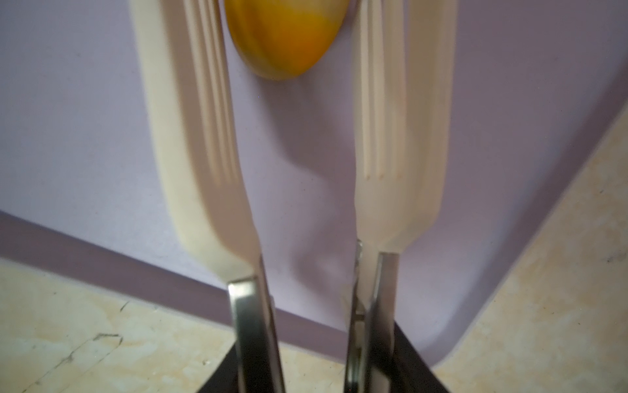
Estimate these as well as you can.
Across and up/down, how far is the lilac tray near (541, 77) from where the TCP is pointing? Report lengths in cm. Right 11.9 centimetres, up 8.6 centimetres
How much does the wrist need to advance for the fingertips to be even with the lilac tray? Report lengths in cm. Around 6.5 centimetres
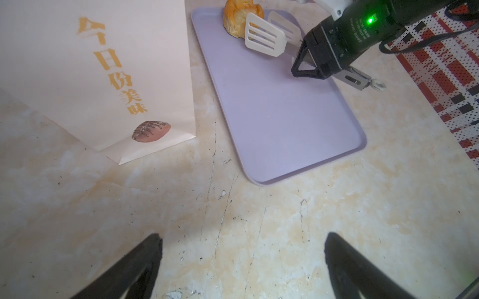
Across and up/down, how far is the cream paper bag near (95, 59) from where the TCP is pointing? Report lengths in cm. Left 9.5 centimetres, up 8.6 centimetres
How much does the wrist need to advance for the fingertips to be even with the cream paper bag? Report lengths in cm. Around 6.2 centimetres
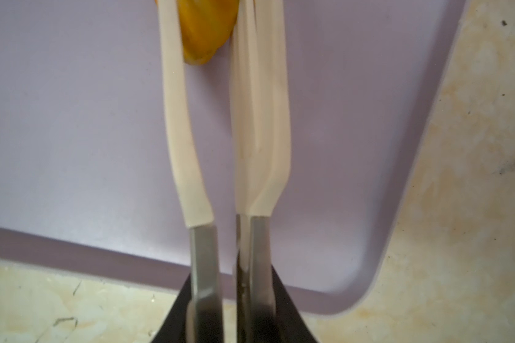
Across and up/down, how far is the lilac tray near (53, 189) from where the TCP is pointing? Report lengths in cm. Left 9.1 centimetres, up 2.7 centimetres
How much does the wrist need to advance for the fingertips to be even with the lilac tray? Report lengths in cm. Around 3.0 centimetres
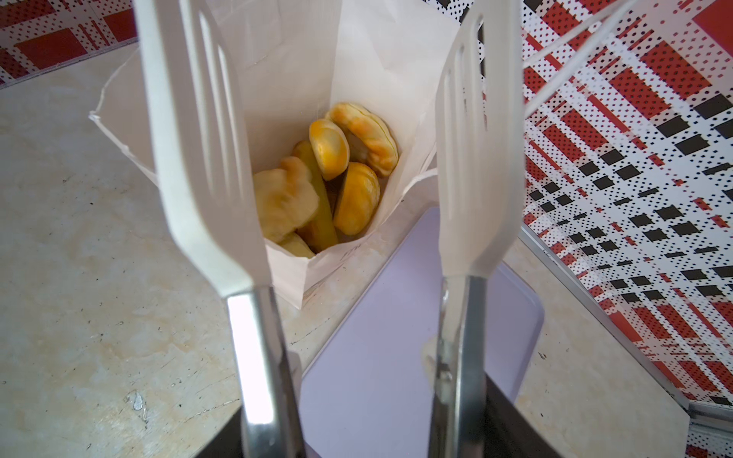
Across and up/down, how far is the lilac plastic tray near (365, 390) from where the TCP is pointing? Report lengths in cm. Left 0.6 centimetres, down 24.9 centimetres
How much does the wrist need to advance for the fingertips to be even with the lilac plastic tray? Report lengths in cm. Around 14.9 centimetres
